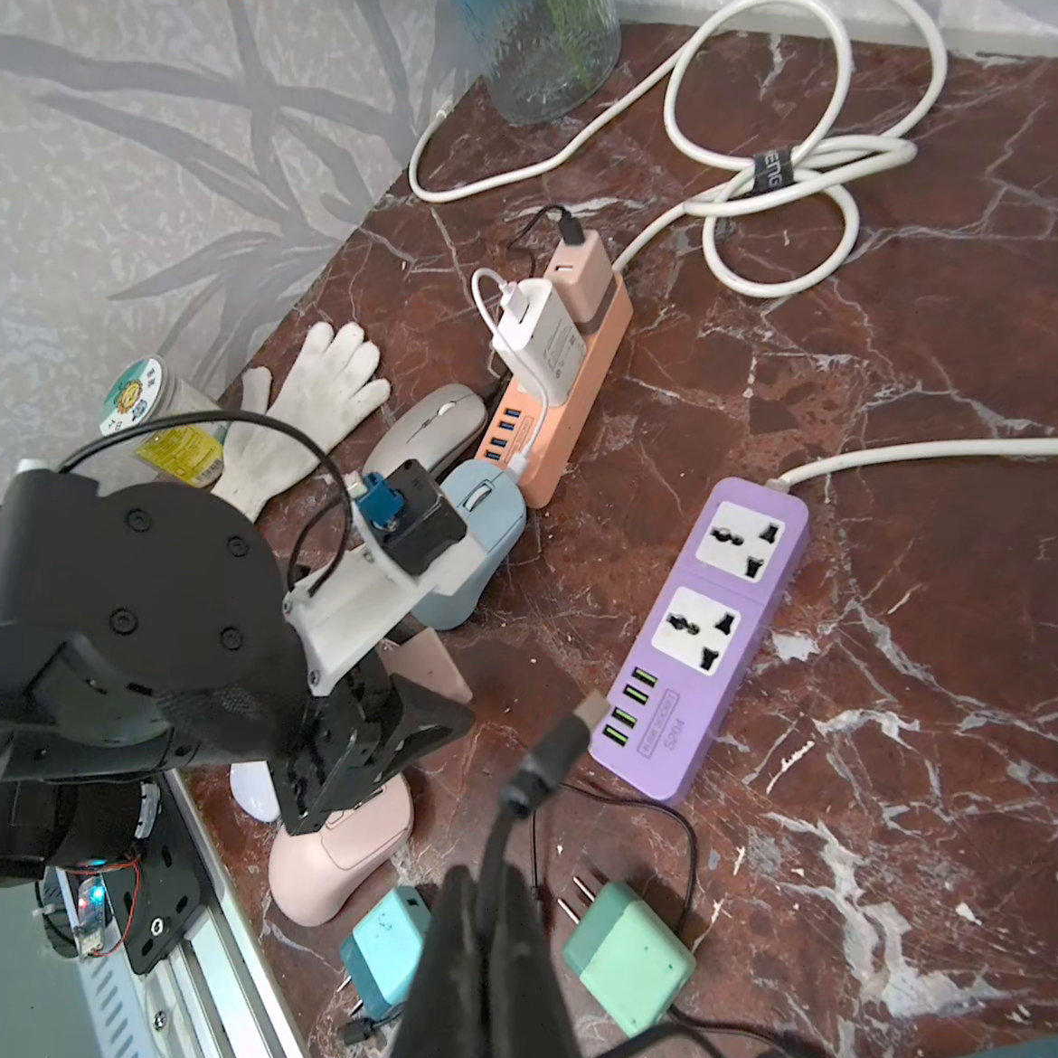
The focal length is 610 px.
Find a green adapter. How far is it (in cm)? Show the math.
Pixel: (628, 958)
Edges: (581, 982), (654, 913)
Apparent span = √((654 - 581)² + (982 - 913)²) = 100 px
Physical span ≈ 4.4 cm
Depth = focal length · physical span / apparent span = 610 · 4.4 / 100 = 26.8 cm
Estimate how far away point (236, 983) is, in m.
0.382
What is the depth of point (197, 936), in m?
0.408
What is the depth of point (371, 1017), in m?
0.321
